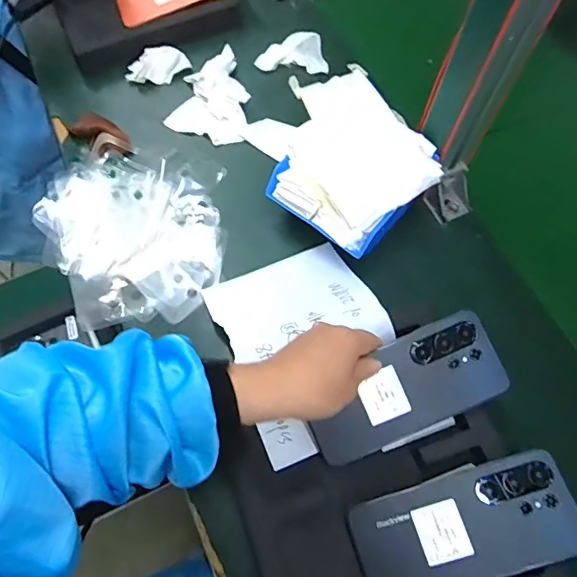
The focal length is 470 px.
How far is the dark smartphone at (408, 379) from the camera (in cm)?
39.7
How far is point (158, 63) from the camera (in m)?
0.572
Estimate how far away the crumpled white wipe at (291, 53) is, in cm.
58.2
